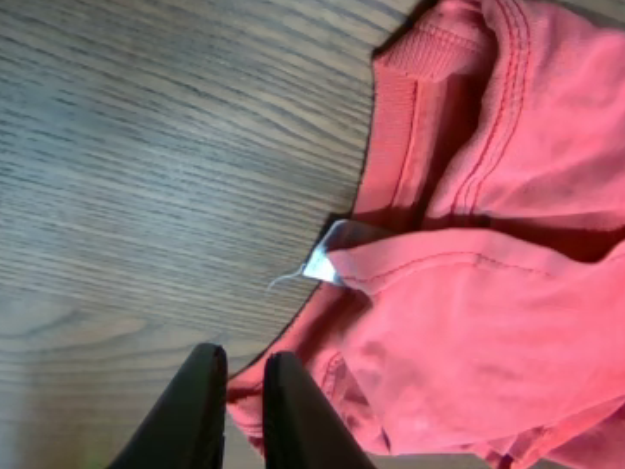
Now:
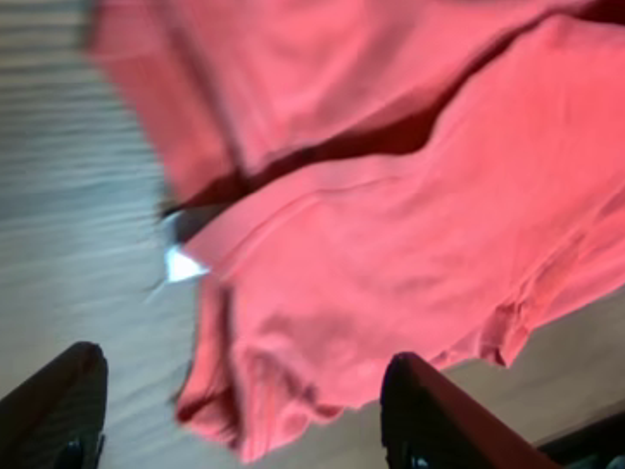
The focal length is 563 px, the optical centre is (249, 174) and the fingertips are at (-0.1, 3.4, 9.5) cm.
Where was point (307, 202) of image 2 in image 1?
[462, 259]
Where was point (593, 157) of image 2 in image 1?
out of view
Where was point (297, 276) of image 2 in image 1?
[412, 318]
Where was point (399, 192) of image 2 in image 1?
[539, 288]
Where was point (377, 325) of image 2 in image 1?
[447, 390]
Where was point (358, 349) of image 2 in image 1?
[423, 402]
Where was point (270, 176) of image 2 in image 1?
[447, 224]
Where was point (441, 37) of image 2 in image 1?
out of view
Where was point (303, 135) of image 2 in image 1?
[495, 204]
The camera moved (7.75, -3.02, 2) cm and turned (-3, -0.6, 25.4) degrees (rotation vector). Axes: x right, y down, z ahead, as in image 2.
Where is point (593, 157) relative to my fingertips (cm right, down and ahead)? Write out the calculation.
Match in image 1: out of view, so can't triangulate
Estimated depth ≈ 26.8 cm
Right of the camera = (x − centre x) × depth ÷ focal length = (593 − 249) × 26.8 ÷ 563 = 16.4 cm
Down from the camera = (y − centre y) × depth ÷ focal length = (157 − 174) × 26.8 ÷ 563 = -0.8 cm
From the fingertips = (right, down, depth) − fingertips = (16.4, -0.8, 26.8) − (-0.1, 3.4, 9.5) = (16.5, -4.2, 17.3) cm
Between the fingers? no
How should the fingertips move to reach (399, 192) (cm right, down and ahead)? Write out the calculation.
Match in image 1: (539, 288)
Lens distortion: small
Without the rotation = (539, 288) rotated by (3, 0.6, -25.4) degrees = (560, 123)
Shift in x = 560 − 399 = 161 px
Pixels from centre = 560 − 249 = 311 px
Depth = (focal length × move right − pixels from centre × move ahead) ÷ shift = (563 × 7.75 − 311 × 2) ÷ 161 = (4363.25 − 622) ÷ 161 = 3741.25 ÷ 161 = 23.2 cm
Right of the camera = (x − centre x) × depth ÷ focal length = (399 − 249) × 23.2 ÷ 563 = 6.2 cm
Down from the camera = (y − centre y) × depth ÷ focal length = (192 − 174) × 23.2 ÷ 563 = 0.7 cm
From the fingertips = (right, down, depth) − fingertips = (6.2, 0.7, 23.2) − (-0.1, 3.4, 9.5) = (6.3, -2.7, 13.7) cm
Between the fingers? no
